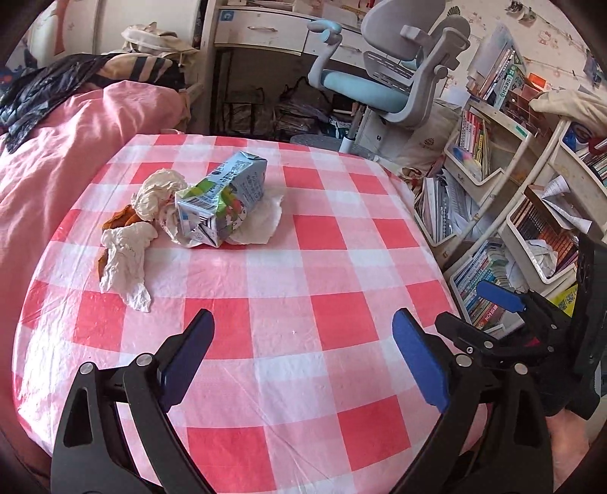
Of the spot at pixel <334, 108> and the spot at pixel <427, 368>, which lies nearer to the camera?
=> The spot at pixel <427, 368>
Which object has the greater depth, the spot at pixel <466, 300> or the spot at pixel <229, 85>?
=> The spot at pixel <229, 85>
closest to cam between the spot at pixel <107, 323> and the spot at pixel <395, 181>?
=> The spot at pixel <107, 323>
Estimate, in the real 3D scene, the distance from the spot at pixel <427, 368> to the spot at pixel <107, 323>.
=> 0.23m
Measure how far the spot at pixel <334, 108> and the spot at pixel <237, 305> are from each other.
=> 1.57m
